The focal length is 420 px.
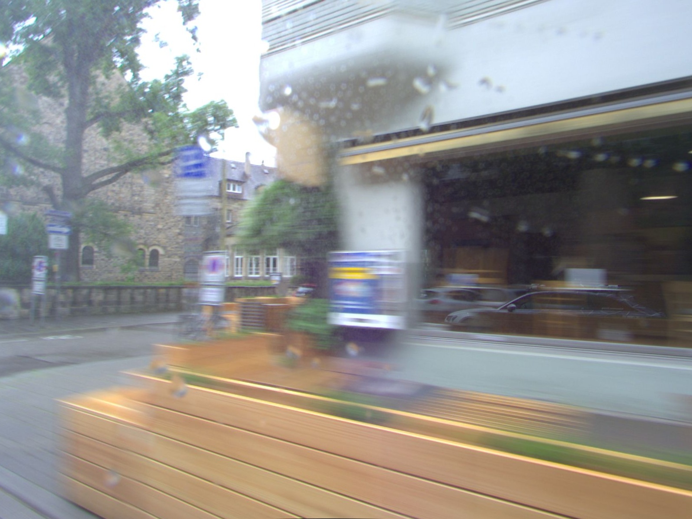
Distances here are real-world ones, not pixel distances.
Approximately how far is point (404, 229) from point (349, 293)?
1.15 meters

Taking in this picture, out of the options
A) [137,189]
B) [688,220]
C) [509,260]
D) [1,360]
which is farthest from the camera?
[137,189]

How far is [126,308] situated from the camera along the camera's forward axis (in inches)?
692

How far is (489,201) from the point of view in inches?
464

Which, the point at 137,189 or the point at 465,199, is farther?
the point at 137,189

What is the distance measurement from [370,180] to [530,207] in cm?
672

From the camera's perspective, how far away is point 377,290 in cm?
571

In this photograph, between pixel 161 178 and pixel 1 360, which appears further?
pixel 161 178

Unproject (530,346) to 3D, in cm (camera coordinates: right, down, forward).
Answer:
(220, 99, 516)

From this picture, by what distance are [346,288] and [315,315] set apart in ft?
2.09

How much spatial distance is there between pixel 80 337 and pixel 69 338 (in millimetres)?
234

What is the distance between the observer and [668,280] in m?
7.11

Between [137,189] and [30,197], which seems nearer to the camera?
[30,197]

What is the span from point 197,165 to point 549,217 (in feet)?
29.5

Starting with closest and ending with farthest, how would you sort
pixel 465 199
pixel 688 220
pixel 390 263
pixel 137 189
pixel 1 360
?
pixel 390 263
pixel 1 360
pixel 688 220
pixel 465 199
pixel 137 189

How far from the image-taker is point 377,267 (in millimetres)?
5774

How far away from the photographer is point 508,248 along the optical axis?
49.1ft

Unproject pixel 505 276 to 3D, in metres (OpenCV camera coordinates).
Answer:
(5.44, 0.55, 14.76)

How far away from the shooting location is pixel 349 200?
6473mm

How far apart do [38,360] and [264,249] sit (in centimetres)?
463

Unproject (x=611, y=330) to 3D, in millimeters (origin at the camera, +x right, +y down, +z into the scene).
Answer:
(4590, 1187, 7549)

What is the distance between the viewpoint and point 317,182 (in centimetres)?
643

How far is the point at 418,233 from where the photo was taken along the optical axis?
6.24 m
